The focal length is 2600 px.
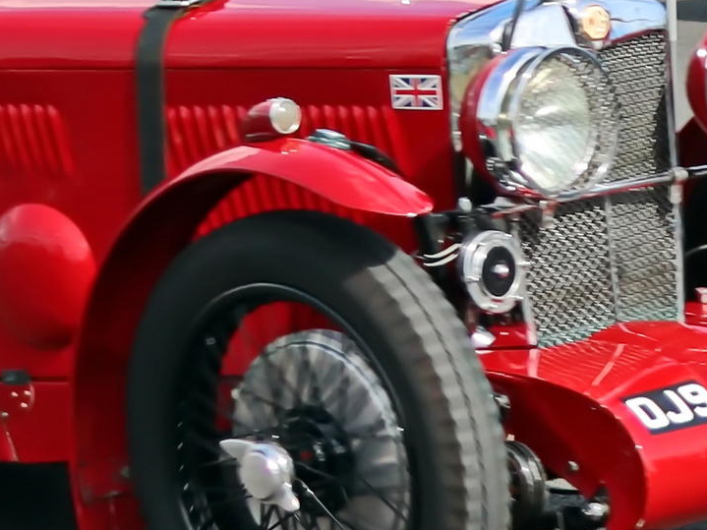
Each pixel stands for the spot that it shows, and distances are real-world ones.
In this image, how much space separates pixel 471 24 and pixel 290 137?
0.33 metres

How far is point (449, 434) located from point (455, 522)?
0.41ft

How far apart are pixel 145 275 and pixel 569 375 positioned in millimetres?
693

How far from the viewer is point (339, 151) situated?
379cm

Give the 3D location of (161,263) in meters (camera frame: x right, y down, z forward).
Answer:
(-0.30, 0.00, 4.10)

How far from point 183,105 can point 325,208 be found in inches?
11.5

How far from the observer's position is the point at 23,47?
4.33m

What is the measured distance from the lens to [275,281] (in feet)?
12.5

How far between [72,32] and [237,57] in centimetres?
35

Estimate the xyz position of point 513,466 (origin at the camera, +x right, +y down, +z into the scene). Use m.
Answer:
(0.24, 0.30, 3.88)

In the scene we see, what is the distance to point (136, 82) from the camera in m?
4.20

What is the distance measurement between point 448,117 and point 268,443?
1.84 feet

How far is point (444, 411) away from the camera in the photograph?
11.9ft

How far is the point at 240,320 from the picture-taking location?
3913mm

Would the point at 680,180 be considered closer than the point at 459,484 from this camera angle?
No

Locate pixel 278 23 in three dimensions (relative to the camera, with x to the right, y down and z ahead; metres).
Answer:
(-0.12, -0.38, 4.11)

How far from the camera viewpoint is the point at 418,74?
3.96 metres

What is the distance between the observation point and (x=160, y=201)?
3.96m

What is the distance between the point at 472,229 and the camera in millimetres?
3966
